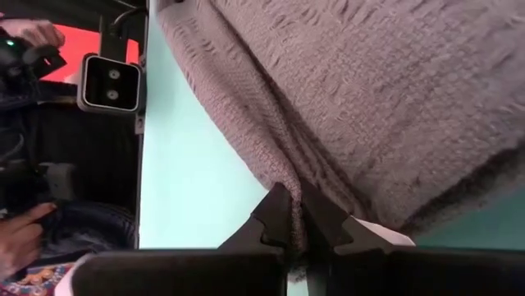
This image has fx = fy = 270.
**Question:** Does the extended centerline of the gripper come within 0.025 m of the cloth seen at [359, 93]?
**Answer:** No.

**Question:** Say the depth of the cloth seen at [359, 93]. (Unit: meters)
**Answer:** About 0.108 m.

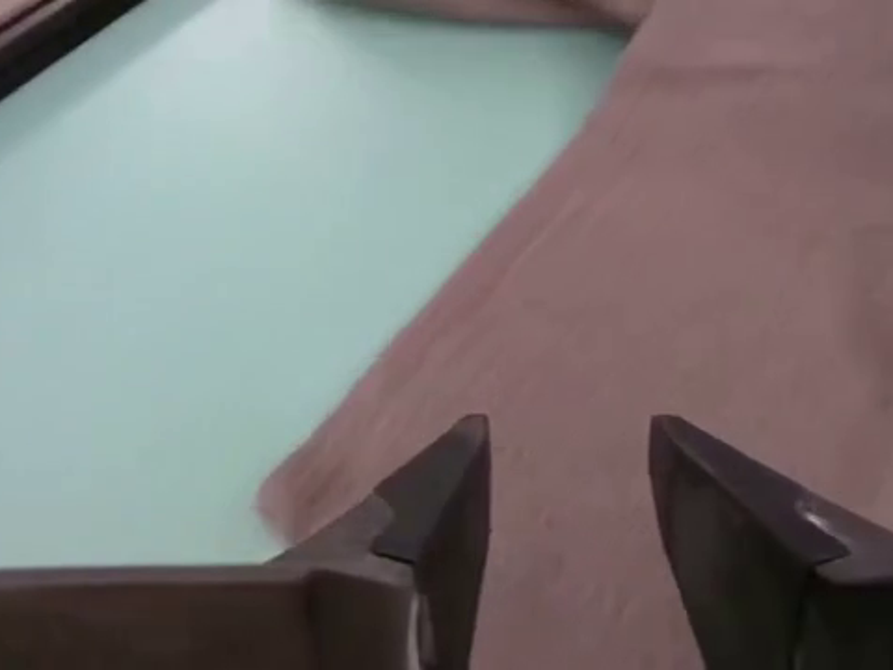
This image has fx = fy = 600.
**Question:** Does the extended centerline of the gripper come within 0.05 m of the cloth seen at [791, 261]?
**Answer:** No.

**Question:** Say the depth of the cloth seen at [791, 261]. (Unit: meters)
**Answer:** About 0.185 m.

